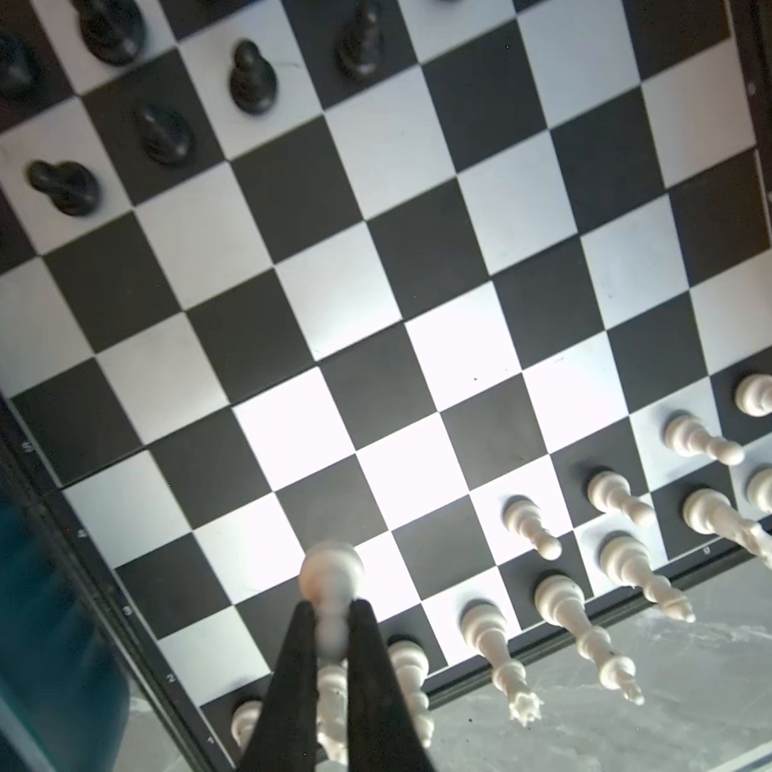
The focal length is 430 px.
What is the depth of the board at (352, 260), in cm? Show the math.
Actual size ≈ 30.0 cm
Edge pixels: (7, 423), (771, 63)
Size in pixels = √((771 − 7)² + (423 − 63)²) = 845 px
Depth = focal length × actual size / size in pixels = 430 × 30.0 / 845 = 15.3 cm
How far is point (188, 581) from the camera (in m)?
0.176
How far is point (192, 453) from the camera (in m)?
0.166
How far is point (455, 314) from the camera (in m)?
0.162
